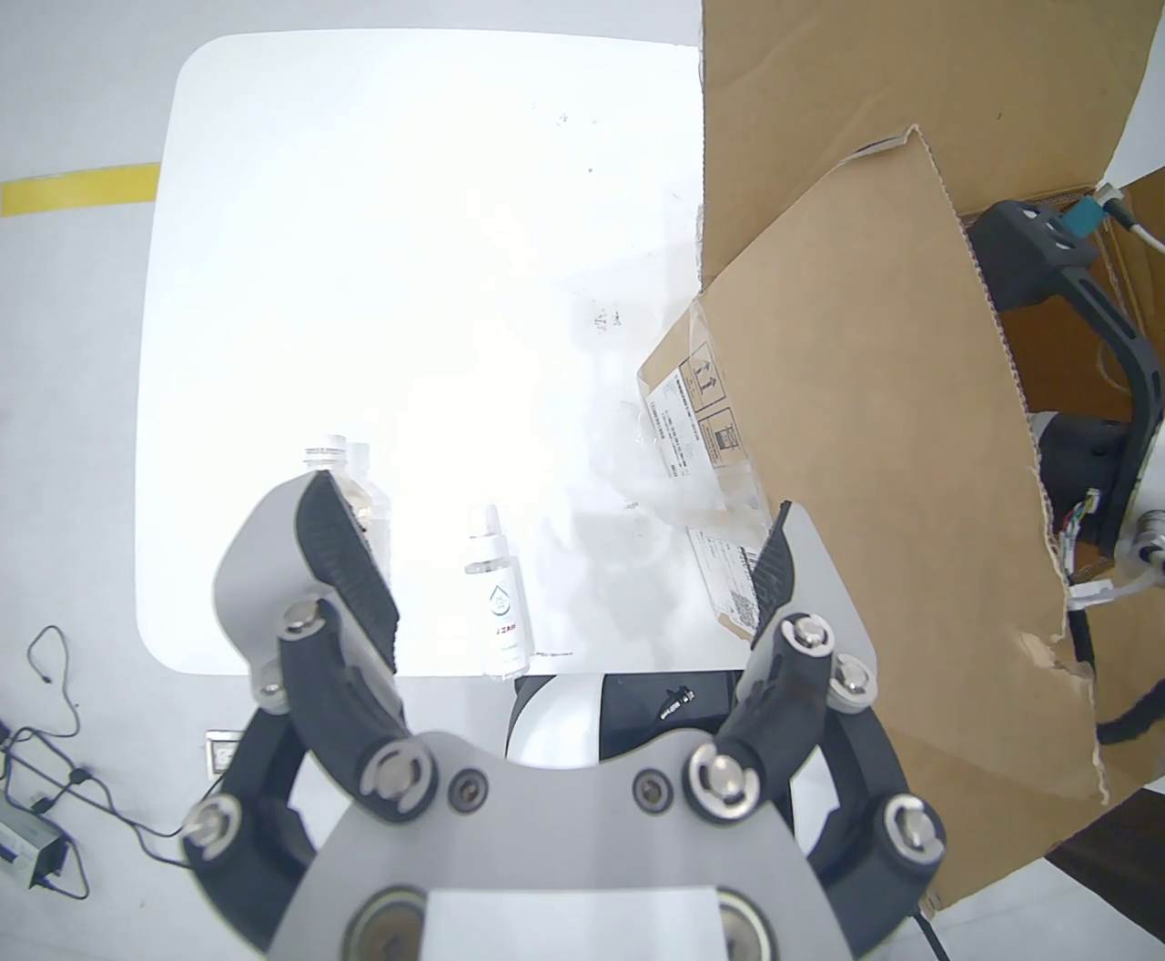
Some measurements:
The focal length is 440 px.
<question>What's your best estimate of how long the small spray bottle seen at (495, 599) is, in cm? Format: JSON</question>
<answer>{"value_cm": 13.7}</answer>
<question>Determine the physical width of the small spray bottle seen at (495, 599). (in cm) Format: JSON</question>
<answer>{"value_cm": 3.9}</answer>
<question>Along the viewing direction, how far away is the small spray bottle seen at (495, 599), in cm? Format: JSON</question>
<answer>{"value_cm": 33.7}</answer>
